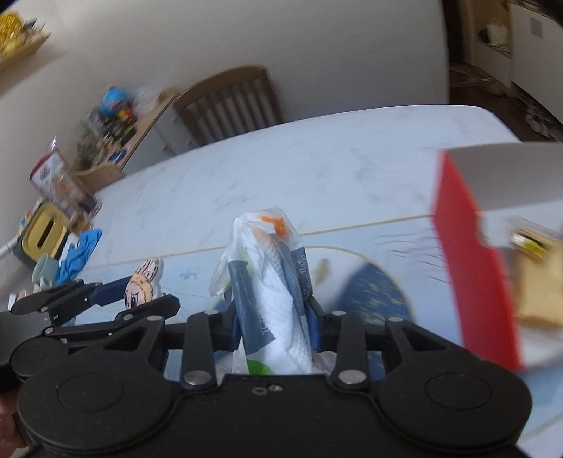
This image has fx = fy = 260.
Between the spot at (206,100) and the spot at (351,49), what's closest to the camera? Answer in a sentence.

The spot at (351,49) is the nearer one.

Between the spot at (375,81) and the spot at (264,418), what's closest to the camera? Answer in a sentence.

The spot at (264,418) is the nearer one.

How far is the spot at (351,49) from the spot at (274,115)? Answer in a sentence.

That's roughly 45.8 centimetres.

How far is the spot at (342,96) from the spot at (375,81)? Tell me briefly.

About 17.6 centimetres, straight-line.

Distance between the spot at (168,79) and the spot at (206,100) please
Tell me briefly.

Roughly 22.1 centimetres.

